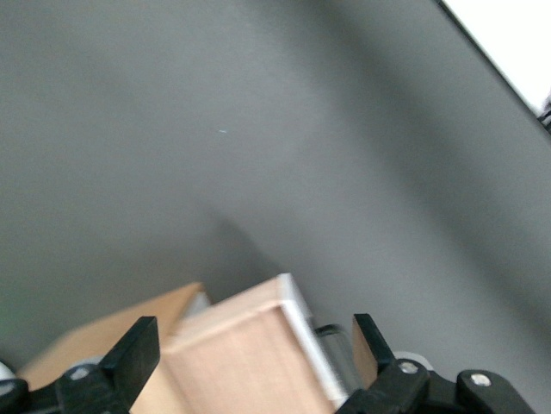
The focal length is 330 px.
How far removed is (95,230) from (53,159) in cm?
13.2

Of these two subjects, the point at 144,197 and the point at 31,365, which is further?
the point at 31,365

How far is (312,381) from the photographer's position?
0.454m

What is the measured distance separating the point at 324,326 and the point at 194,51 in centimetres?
49.2

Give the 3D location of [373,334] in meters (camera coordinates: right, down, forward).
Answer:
(0.037, 0.048, 0.129)

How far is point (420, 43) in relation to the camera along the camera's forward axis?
1.599 ft

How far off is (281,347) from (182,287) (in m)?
0.214

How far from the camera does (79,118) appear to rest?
52.4cm

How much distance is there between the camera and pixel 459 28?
48.5 cm

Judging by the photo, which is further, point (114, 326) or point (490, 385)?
point (114, 326)

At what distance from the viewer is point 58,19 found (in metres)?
0.497

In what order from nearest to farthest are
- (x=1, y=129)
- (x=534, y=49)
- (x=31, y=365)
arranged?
(x=534, y=49) < (x=1, y=129) < (x=31, y=365)

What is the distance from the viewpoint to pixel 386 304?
0.567 meters

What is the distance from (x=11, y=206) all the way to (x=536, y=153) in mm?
854

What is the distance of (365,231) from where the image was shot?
1.786 feet

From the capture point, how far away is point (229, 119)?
51.7cm

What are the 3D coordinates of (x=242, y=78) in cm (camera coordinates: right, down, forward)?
(-5.4, -20.1, 50.5)

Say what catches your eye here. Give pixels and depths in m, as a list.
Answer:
- drawer (232, 362): 0.475 m
